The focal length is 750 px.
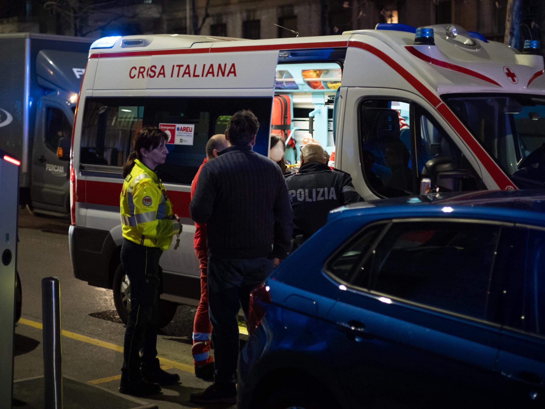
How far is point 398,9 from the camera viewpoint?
25860 millimetres

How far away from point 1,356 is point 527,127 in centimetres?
402

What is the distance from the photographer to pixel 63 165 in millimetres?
13528

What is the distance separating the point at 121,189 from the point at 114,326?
144 cm

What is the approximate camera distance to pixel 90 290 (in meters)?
8.70

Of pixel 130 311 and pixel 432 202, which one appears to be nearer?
pixel 432 202

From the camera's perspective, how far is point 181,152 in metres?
6.39

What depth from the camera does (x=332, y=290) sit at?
3.24 m

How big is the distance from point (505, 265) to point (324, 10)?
2536 centimetres

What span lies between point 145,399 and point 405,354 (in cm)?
271

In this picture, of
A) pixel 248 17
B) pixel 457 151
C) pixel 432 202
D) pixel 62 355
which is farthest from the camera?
pixel 248 17

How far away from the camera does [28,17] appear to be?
121 ft

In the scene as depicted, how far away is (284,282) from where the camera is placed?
3.47 metres

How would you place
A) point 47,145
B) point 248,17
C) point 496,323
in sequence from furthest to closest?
point 248,17, point 47,145, point 496,323

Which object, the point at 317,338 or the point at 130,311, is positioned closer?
the point at 317,338

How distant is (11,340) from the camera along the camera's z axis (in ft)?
13.2

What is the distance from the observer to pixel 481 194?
344 centimetres

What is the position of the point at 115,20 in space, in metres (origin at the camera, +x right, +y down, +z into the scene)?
(-6.94, -8.15, 33.17)

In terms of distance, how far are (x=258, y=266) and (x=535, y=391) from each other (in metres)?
2.50

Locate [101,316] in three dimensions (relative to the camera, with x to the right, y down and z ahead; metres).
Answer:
(-1.72, 1.12, 7.51)

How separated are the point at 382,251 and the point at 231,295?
6.07 ft

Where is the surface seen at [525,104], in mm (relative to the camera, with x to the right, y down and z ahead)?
(1917, -756, 5705)

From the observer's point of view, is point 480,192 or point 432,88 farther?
point 432,88
